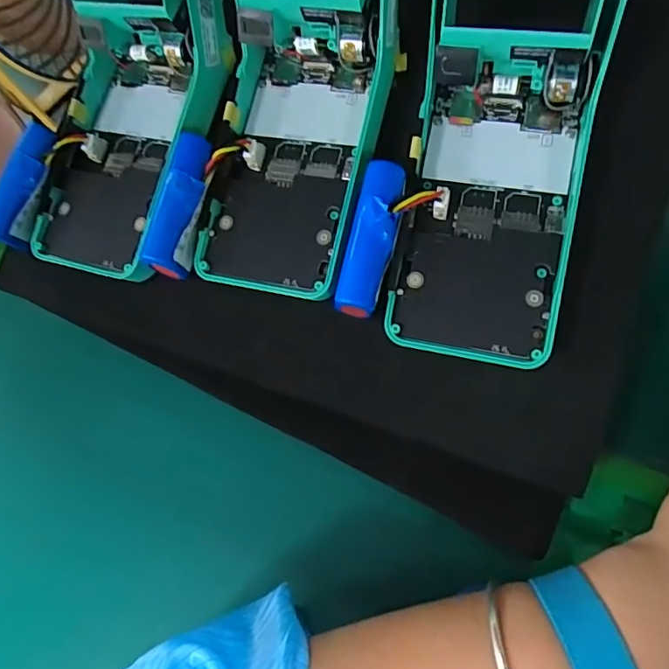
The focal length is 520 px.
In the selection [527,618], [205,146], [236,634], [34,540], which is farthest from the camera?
[34,540]

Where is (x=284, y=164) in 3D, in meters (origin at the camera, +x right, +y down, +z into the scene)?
(-0.025, -0.087, 0.263)

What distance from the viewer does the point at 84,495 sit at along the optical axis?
794 millimetres

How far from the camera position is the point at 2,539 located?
2.484 ft

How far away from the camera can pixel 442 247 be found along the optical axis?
0.778ft

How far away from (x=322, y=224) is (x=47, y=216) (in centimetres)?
16.0

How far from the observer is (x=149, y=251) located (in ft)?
0.818

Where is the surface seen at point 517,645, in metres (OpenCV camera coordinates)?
(0.067, 0.114, 0.193)

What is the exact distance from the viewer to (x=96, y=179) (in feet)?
0.950

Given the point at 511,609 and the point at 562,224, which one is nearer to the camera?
the point at 511,609

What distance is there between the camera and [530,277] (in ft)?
0.741

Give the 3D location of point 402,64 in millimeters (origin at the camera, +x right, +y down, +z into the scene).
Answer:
(36, -143, 267)

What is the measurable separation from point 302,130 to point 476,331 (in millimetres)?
136

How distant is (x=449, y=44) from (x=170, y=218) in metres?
0.148

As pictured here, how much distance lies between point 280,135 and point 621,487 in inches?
9.62

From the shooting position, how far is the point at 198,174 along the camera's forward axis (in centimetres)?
25.4

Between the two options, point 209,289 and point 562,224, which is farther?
point 209,289

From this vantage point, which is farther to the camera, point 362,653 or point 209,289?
point 209,289

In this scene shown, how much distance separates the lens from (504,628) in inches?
7.79

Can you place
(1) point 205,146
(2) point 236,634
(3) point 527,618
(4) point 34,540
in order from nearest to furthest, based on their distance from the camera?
(3) point 527,618 → (2) point 236,634 → (1) point 205,146 → (4) point 34,540

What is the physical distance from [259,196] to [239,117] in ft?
0.147

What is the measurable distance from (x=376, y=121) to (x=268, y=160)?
2.33 inches

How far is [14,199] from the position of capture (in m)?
0.287
